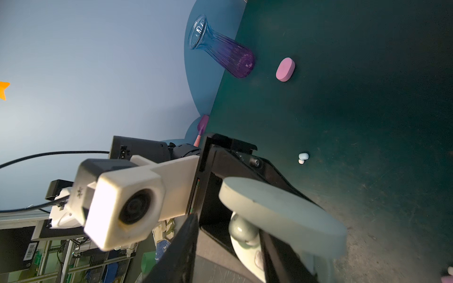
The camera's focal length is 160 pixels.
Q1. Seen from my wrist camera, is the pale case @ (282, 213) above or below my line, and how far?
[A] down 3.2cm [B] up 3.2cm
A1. B

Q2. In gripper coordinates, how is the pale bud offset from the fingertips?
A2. right 0.9cm, down 0.1cm, back 0.3cm

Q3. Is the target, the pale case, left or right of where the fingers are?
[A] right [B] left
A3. A

